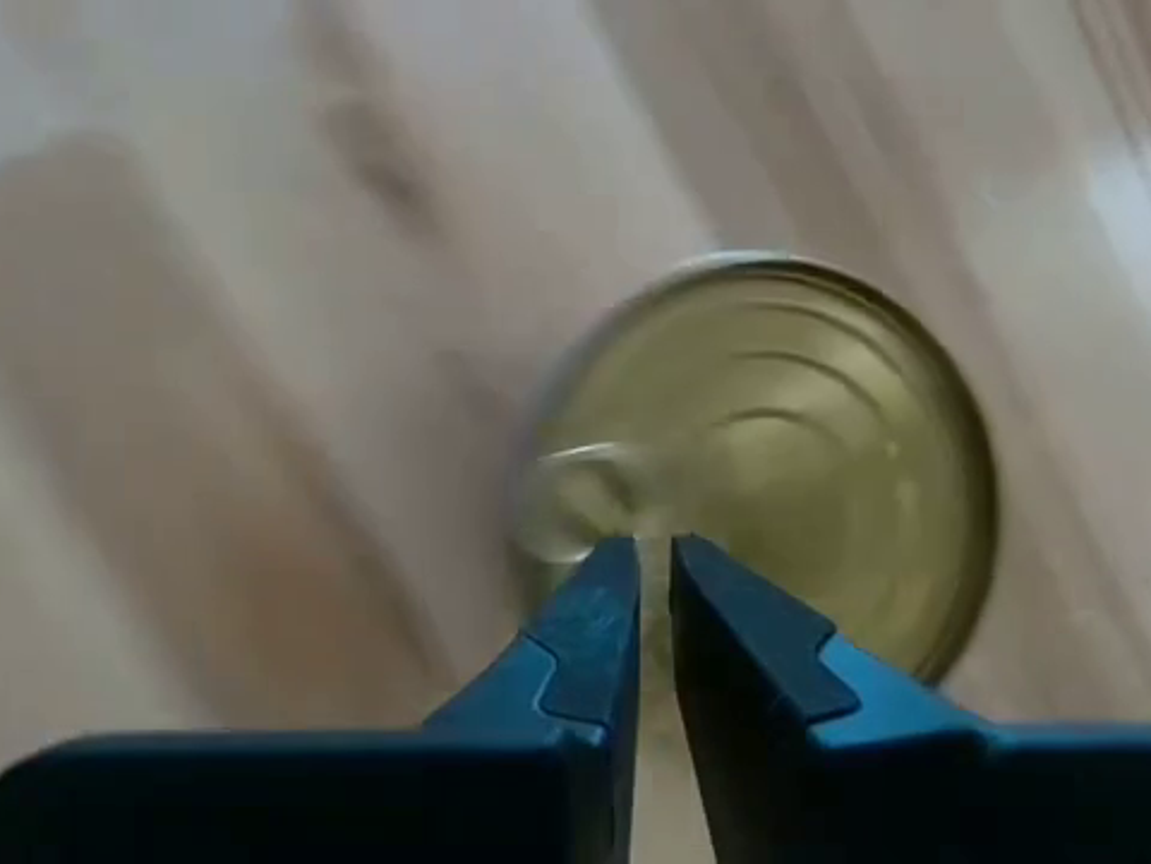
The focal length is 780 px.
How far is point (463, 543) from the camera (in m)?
0.151
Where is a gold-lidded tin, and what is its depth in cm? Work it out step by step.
Position in the image: (758, 418)
Edges: (545, 394), (996, 500)
Span in the image = √((996 − 545)² + (500 − 394)²) = 463 px
Real span ≈ 9.8 cm
Distance from the camera = focal length × real span / span in the image = 780 × 9.8 / 463 = 16.5 cm
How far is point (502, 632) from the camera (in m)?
0.153
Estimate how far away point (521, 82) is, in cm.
15.3
